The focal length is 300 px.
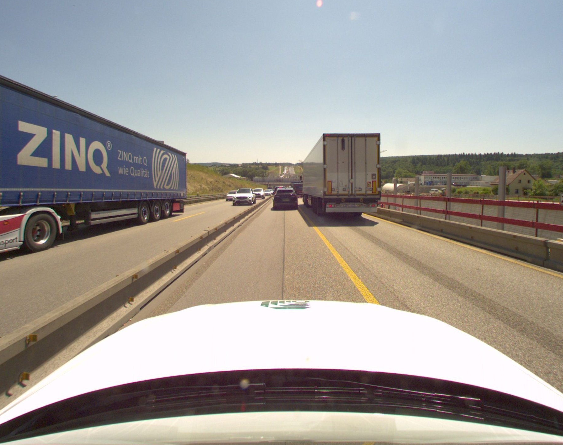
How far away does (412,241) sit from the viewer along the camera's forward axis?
8.65 metres

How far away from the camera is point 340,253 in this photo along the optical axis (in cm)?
710

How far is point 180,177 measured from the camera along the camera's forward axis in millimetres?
17588

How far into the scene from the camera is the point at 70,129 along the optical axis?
27.7 ft

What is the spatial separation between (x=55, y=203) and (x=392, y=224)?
11.7 m

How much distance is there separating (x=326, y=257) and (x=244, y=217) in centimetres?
811

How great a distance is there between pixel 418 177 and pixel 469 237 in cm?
1831

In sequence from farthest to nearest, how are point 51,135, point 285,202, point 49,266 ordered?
point 285,202, point 51,135, point 49,266

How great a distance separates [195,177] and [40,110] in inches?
2292

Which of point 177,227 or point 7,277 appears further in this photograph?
point 177,227

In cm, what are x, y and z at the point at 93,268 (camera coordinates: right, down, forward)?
(-365, 86, 598)

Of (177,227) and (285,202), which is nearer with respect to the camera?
(177,227)

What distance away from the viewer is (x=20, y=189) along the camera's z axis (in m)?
6.97

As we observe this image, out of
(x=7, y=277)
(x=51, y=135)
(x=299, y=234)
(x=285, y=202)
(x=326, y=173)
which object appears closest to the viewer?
(x=7, y=277)

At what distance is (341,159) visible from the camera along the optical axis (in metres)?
13.0

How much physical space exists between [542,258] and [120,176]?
1254cm

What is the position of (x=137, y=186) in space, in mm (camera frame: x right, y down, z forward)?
(-6047, -1514, 12554)

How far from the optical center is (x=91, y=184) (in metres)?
9.43

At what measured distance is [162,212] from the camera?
604 inches

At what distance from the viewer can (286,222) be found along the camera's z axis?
44.0 feet

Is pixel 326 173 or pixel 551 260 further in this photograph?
pixel 326 173

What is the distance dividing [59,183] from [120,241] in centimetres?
222

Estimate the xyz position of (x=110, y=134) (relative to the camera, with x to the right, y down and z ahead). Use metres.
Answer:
(-6.11, -3.13, 10.44)
